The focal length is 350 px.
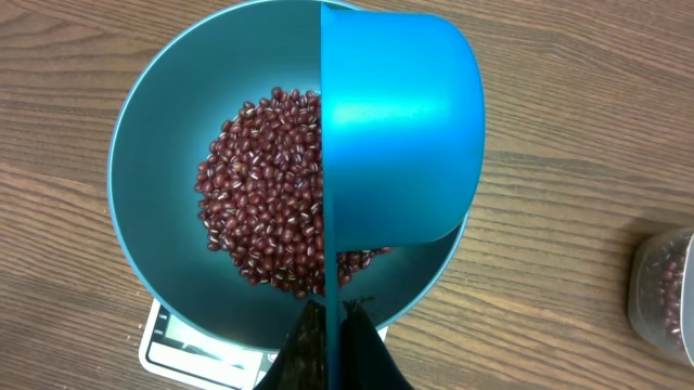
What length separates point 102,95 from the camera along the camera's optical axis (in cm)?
26.9

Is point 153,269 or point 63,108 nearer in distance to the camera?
point 153,269

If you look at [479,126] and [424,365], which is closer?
[479,126]

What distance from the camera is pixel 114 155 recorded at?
16.0 cm

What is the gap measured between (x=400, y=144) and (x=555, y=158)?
23.3 centimetres

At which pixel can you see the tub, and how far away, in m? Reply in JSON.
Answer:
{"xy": [668, 293], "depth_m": 0.213}

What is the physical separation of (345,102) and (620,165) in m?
0.28

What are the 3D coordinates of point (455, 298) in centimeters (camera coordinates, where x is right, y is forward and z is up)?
(8.1, 25.3, -7.6)

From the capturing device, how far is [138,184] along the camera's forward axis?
17.3 cm

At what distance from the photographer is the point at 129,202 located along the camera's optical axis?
165 mm

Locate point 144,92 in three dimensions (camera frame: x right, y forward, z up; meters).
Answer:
(-0.096, 0.168, 0.048)

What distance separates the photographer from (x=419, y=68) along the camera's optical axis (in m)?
0.09

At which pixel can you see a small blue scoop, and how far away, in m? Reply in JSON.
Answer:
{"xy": [401, 130], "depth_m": 0.091}

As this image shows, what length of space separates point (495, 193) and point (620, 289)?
0.377 feet

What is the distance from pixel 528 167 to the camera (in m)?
0.27

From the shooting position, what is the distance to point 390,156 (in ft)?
0.30

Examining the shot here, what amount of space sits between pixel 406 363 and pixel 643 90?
28.4cm

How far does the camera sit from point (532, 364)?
24.8cm

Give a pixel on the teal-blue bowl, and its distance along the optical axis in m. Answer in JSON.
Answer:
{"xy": [153, 141], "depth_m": 0.182}
